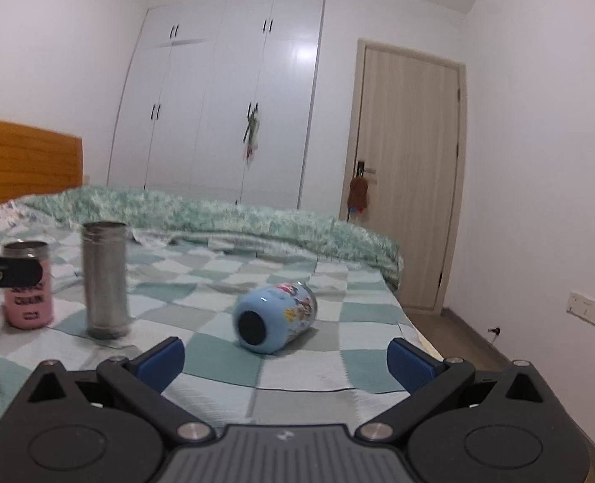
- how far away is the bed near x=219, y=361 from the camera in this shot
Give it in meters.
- 0.338 m
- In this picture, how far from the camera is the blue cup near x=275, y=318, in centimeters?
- 36.8 cm
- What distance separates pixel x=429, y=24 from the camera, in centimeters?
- 209.7 cm
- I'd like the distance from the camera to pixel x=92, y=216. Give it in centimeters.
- 117.9 cm
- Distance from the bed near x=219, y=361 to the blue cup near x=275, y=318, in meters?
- 0.086 m
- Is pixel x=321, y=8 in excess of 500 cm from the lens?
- Nope
